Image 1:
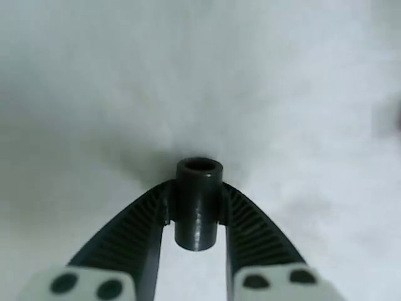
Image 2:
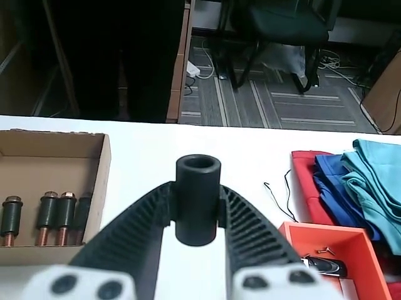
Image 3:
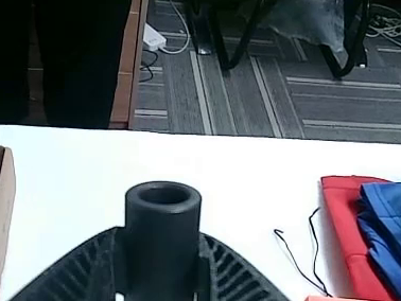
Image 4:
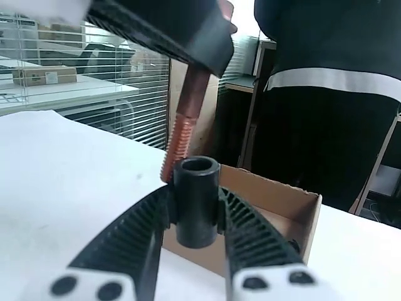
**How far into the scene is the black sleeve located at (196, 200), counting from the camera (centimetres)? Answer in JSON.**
{"value_cm": 13.1}

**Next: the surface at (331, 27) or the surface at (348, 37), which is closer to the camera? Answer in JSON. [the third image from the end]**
{"value": "surface at (331, 27)"}

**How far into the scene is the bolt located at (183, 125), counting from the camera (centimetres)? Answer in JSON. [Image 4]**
{"value_cm": 13.0}

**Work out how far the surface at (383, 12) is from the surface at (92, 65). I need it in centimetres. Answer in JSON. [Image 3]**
{"value_cm": 157.5}

